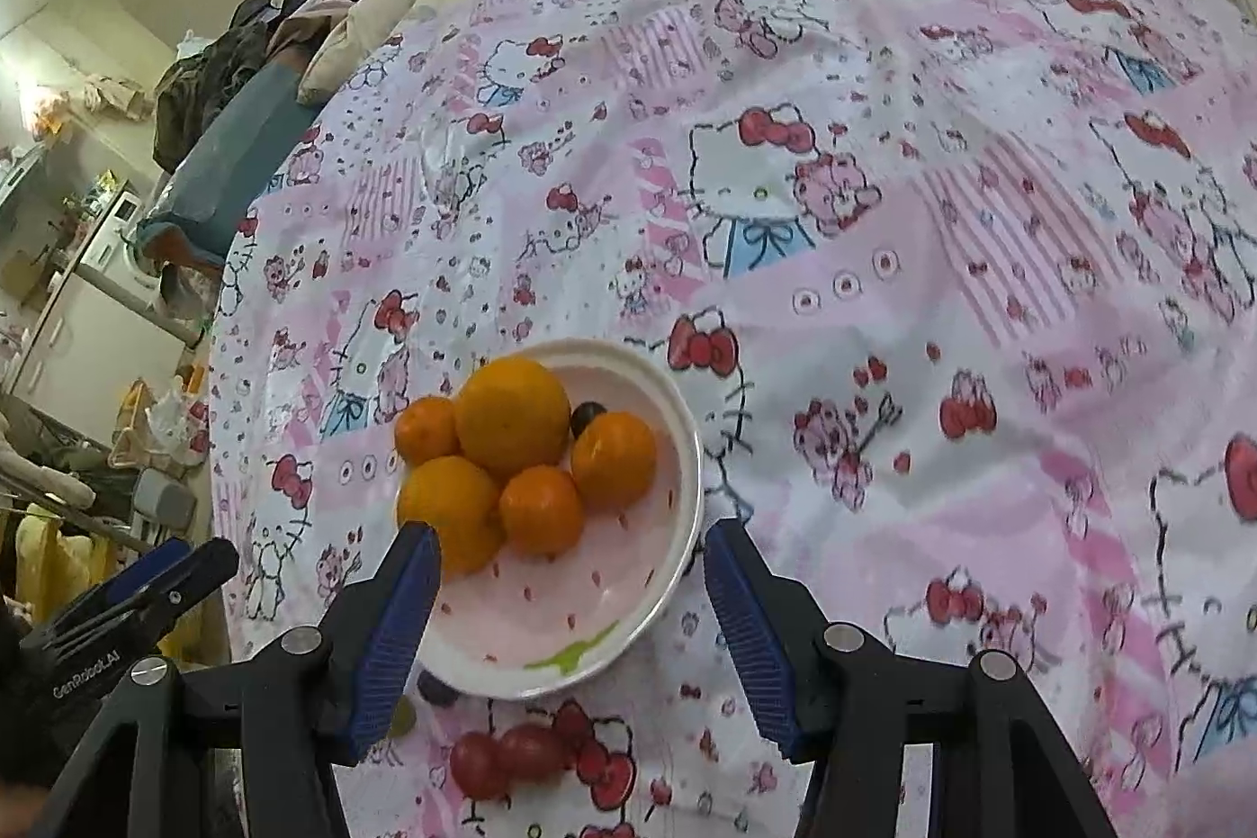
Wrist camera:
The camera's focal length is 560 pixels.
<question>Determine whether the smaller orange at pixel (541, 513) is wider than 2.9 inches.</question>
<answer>no</answer>
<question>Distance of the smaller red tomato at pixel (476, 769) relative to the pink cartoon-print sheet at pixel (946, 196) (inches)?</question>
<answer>about 14.2 inches</answer>
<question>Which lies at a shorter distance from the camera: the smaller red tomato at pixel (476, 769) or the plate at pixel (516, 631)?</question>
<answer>the smaller red tomato</answer>
